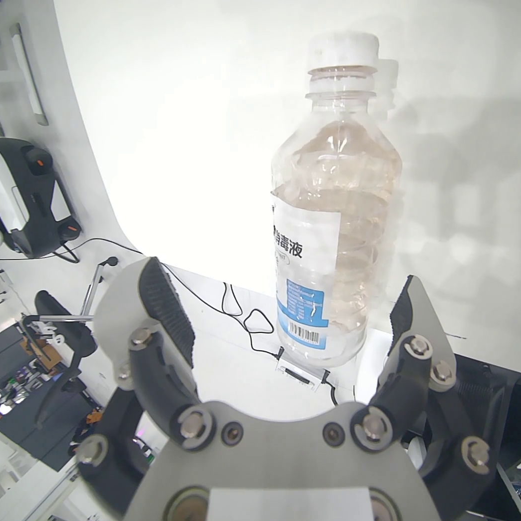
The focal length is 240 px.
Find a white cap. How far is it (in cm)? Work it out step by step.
Pixel: (344, 48)
Endpoints: (341, 31), (343, 66)
Span in the image = √((343 − 341)² + (66 − 31)²) = 35 px
Physical span ≈ 1.1 cm
Depth = focal length × physical span ÷ span in the image = 240 × 1.1 ÷ 35 = 7.5 cm
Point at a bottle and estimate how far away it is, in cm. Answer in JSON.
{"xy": [335, 172], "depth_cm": 9.7}
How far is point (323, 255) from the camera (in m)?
0.11
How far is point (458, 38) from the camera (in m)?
0.10
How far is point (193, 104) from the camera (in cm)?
17.2
